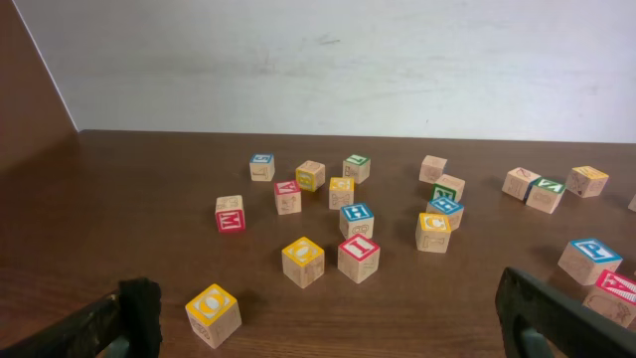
The wooden cube at column 213, row 307 or the blue-lettered cube at column 442, row 205: which one is nearer the camera?
=> wooden cube
Tell me how far it is between the adjacent red-lettered cube at column 231, row 213 and the wooden cube at column 213, row 307. Report lengths in millimeters. No need to be exact.
=> 137
What gripper opening do I need for the wooden cube at column 213, row 307? Report lengths in millimeters. No need to be exact.
=> 42
Judging by the image, how wide do you think the adjacent red-lettered cube at column 231, row 213 is? Report lengths in millimeters. No need to be exact.
=> 32
